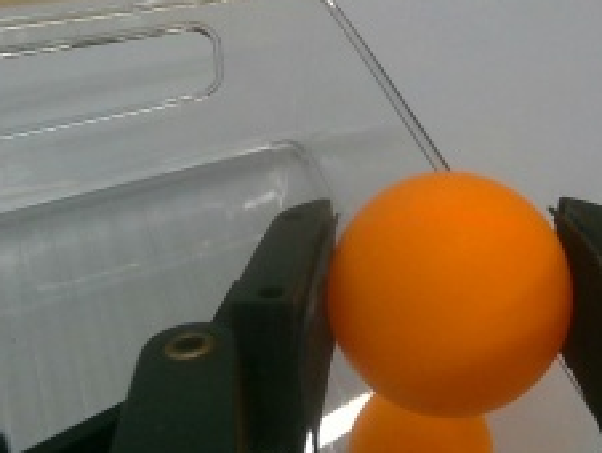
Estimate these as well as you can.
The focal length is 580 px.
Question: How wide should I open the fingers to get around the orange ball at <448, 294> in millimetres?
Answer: 34

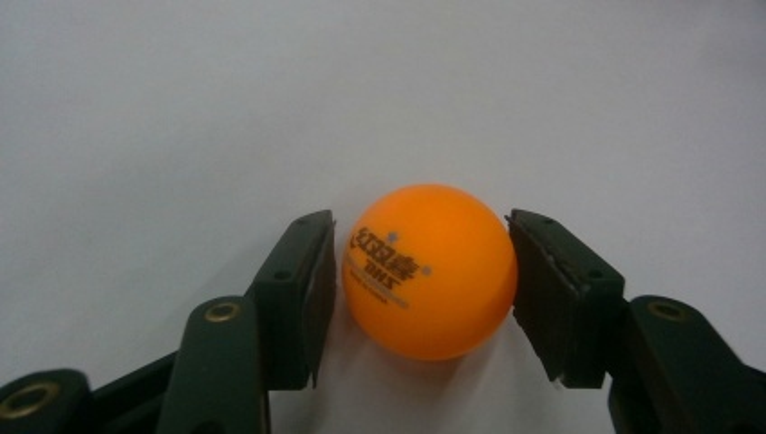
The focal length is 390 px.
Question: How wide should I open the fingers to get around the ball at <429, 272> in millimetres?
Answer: 33

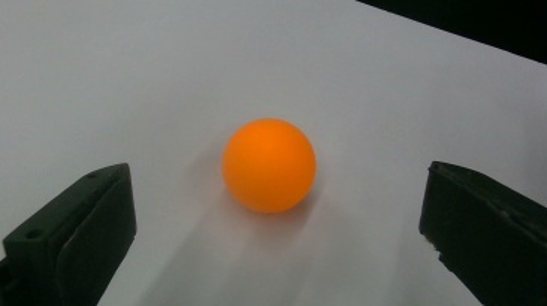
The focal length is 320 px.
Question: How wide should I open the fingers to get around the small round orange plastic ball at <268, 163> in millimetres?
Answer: 37

